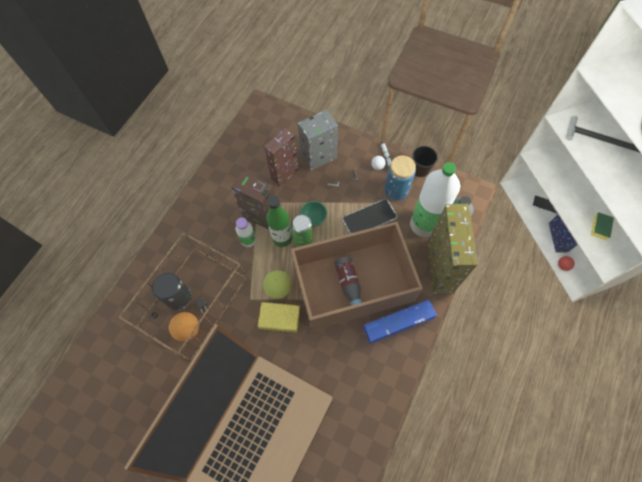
Given the can located at <302, 230> and the spot at <166, 159>, return the one farther from the camera.

The spot at <166, 159>

Is the gap between the camera and the spot at <289, 115> smaller than 3.8 m? Yes or no?

Yes

Need depth of the spot at <404, 303> from the camera. [m]

Approximately 1.25 m

i need the depth for the box located at <399, 322>
[m]

Approximately 1.21 m

Find the distance between the phone located at <370, 216> and the camera. [m]

Approximately 1.37 m

I'm wondering how far the phone located at <370, 216> is from the spot at <425, 347>. [m]

Approximately 0.41 m

